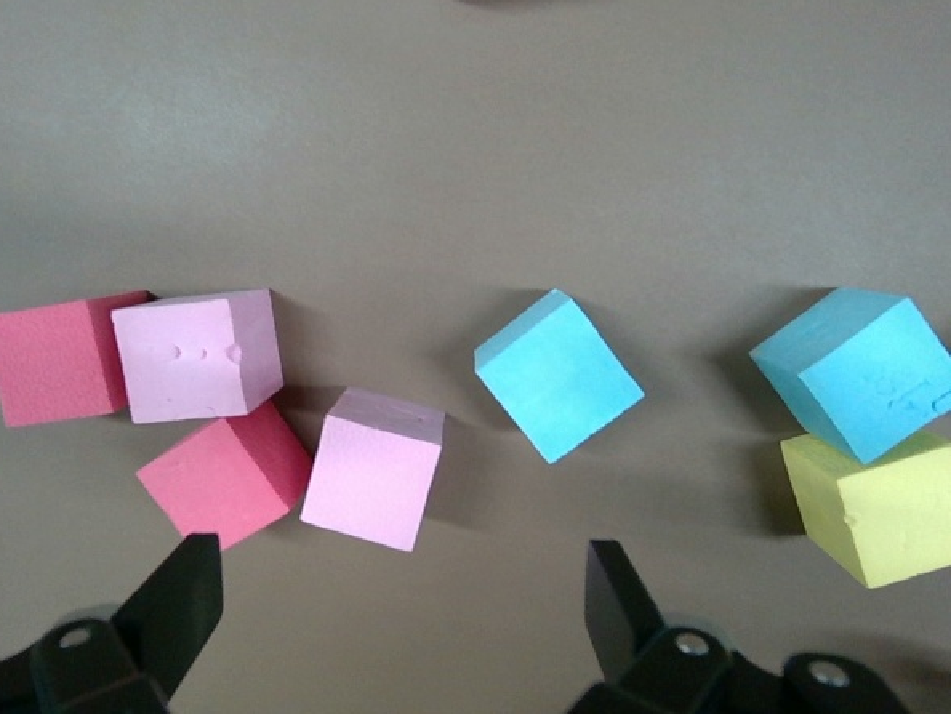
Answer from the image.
From the camera's view, does putting your hand on the right side of the pink block at column 56, row 365 and pushing move the pink block at column 56, row 365 toward the light blue block at column 546, row 365?
Answer:
no
Would pushing the pink block at column 56, row 365 toward the light blue block at column 546, row 365 send it rightward in this image?
Answer:
yes
